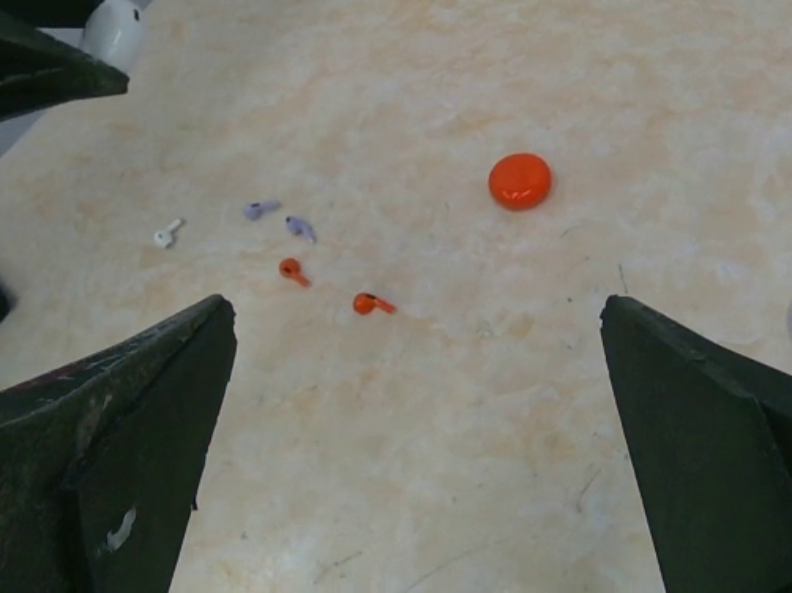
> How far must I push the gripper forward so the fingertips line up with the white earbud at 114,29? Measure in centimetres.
about 21.8 cm
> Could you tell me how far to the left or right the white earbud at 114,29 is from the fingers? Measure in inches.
left: 6.8 in
